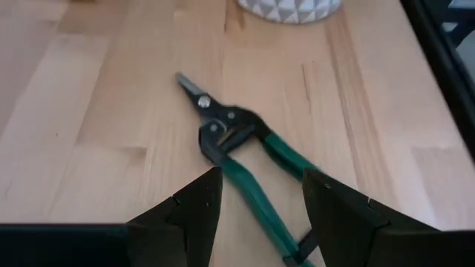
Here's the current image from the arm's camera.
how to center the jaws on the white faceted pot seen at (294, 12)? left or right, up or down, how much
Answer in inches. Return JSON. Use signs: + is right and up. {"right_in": 1.5, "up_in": 3.4}
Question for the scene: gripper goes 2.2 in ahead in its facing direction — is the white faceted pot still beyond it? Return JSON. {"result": true}
